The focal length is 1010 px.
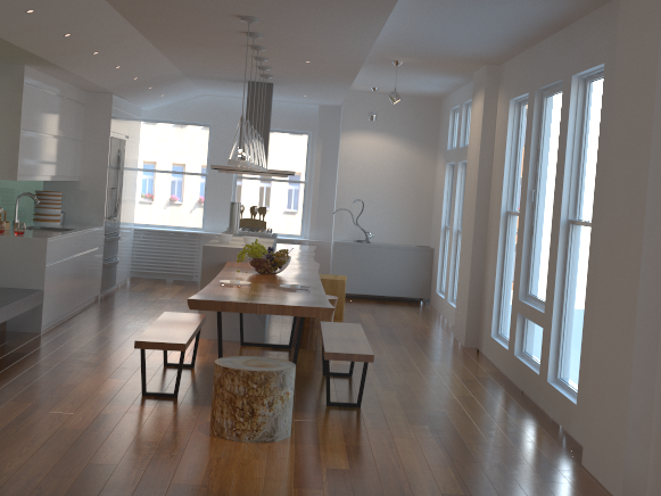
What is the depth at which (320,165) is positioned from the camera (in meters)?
13.8

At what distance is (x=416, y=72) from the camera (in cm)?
1055

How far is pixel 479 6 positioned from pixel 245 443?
318 cm

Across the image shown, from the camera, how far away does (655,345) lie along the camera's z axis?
487 cm

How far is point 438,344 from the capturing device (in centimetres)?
972

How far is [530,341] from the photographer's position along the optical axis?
308 inches

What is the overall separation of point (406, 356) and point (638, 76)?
171 inches

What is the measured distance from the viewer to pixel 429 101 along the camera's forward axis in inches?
526

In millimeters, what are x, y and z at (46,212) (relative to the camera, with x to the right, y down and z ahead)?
(-2874, -368, 10473)

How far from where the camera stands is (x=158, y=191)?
45.8 feet

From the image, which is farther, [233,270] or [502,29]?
[233,270]

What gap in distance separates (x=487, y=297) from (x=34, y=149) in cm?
431

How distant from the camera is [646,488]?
4.91 meters

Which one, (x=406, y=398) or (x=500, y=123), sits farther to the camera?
(x=500, y=123)

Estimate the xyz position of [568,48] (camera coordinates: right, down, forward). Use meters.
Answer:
(1.67, -1.41, 6.97)

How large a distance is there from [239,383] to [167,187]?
340 inches

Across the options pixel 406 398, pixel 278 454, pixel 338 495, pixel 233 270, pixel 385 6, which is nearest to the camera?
pixel 338 495

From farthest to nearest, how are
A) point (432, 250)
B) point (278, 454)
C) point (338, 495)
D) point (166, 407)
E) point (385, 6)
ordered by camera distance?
point (432, 250)
point (166, 407)
point (385, 6)
point (278, 454)
point (338, 495)

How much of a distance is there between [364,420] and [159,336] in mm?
1456

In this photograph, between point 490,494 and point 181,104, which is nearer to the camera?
point 490,494

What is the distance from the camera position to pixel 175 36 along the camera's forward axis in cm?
805

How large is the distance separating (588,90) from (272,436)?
317 cm

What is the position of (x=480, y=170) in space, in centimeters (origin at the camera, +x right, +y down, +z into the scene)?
(143, -74, 952)
